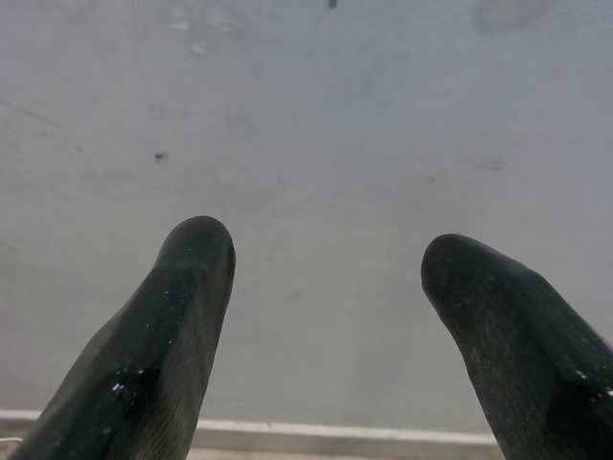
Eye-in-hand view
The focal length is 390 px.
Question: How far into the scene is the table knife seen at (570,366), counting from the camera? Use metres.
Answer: This image doesn't seem to have a table knife in it.

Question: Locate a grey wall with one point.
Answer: (316,115)

